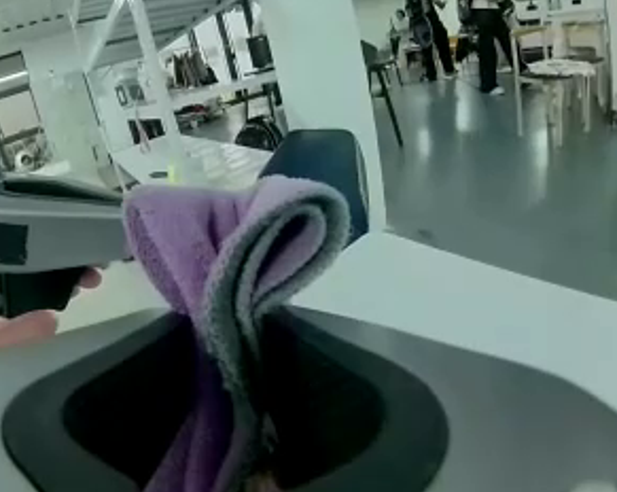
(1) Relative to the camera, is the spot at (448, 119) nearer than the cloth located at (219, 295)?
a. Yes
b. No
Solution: b. No
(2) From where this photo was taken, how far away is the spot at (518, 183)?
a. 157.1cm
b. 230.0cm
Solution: a. 157.1cm
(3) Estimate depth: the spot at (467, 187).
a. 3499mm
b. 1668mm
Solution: b. 1668mm
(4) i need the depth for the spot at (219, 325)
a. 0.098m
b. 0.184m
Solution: a. 0.098m
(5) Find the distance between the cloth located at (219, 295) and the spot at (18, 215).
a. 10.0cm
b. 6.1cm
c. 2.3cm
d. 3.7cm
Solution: a. 10.0cm
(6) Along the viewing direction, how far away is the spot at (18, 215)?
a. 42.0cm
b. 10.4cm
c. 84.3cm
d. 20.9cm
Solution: b. 10.4cm
